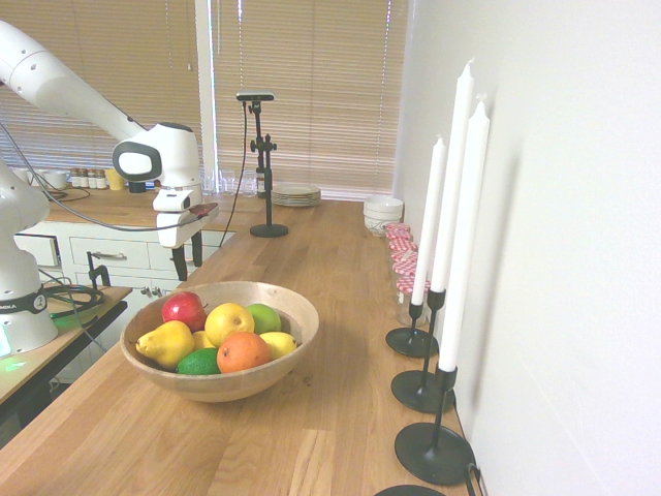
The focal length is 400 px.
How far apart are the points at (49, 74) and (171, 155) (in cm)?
27.2
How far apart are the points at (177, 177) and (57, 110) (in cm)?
27.9
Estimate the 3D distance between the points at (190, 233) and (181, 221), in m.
0.052
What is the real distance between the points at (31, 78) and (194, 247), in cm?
46.9
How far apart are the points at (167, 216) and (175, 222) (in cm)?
2.1
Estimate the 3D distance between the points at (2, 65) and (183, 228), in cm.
45.1
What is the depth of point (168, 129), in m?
0.843
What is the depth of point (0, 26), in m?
0.776
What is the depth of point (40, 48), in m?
0.805
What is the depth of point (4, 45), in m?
0.770
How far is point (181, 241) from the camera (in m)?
0.887
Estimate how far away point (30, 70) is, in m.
0.785
